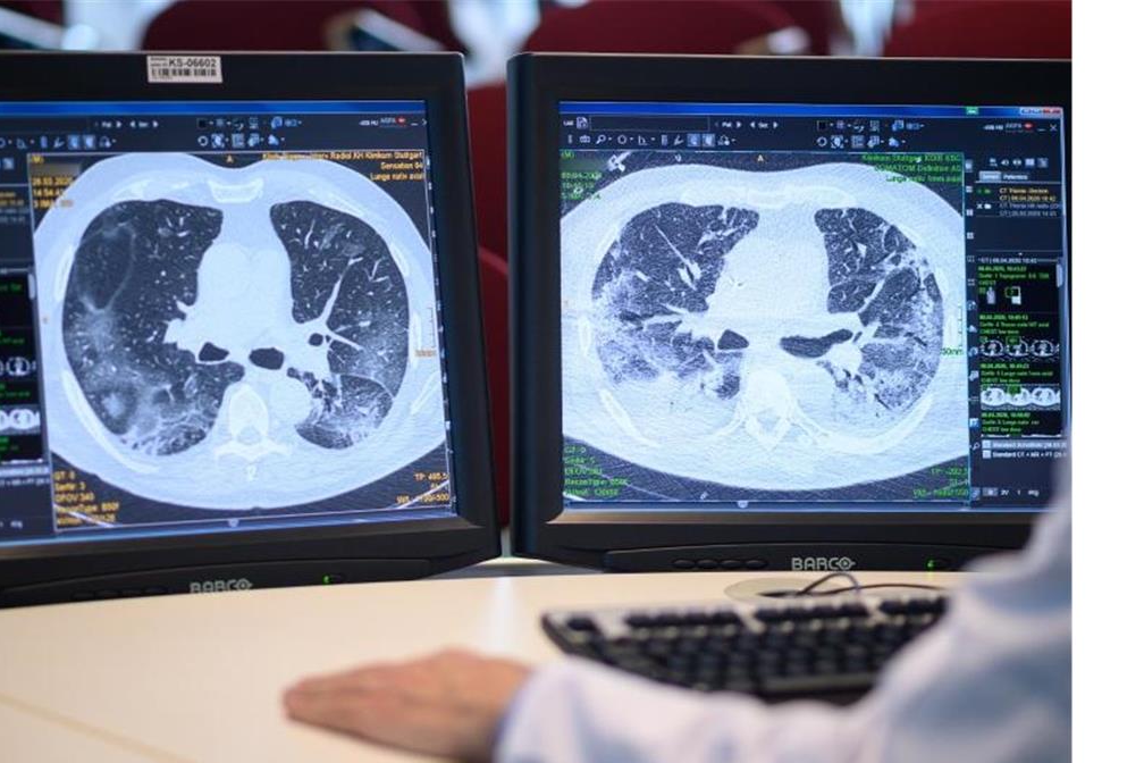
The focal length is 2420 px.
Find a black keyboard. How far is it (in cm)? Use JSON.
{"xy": [753, 642], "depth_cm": 158.4}
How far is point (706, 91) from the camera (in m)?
1.918
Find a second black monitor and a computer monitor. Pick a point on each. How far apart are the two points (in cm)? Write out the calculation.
Second black monitor: at (789, 308), depth: about 191.4 cm
Computer monitor: at (198, 325), depth: about 181.7 cm
Offset in the image plane: about 45.6 cm
Depth offset = 191.4 - 181.7 = 9.7 cm
Straight-line distance = sqrt(offset in the image plane^2 + depth offset^2) = sqrt(45.6^2 + 9.7^2) = 46.6 cm
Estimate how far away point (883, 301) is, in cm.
192.2
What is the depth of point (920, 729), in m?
1.377
